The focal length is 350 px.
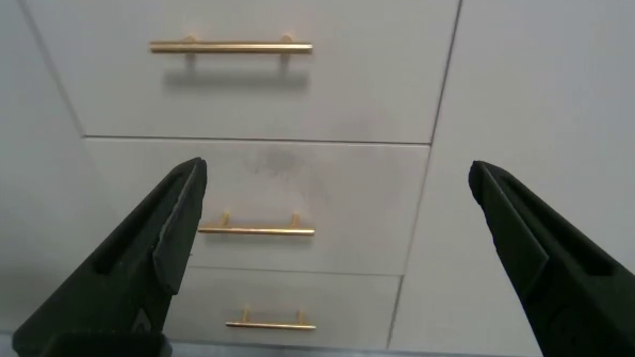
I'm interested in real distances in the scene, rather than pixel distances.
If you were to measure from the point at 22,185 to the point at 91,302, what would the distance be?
0.537 m

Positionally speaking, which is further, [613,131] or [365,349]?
[365,349]

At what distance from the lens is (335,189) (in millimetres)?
446

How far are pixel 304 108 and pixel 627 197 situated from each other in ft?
1.426

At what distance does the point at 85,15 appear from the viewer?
1.052ft

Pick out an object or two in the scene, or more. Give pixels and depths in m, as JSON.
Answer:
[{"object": "pale drawers", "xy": [251, 94], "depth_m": 0.366}]

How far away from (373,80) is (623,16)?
0.227 meters

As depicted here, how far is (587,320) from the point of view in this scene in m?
0.072

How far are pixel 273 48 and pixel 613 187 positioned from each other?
45.1 centimetres

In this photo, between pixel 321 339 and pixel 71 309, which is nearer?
pixel 71 309

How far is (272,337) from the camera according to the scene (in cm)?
71.3

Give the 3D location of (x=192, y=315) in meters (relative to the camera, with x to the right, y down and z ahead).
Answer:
(-0.240, 0.264, 0.665)

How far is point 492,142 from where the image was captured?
398 mm

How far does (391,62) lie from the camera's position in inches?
13.46

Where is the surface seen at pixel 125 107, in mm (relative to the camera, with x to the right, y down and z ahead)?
(-212, -79, 380)

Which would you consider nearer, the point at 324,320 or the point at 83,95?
the point at 83,95

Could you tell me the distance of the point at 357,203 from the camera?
0.460 metres

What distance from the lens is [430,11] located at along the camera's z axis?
31.1cm
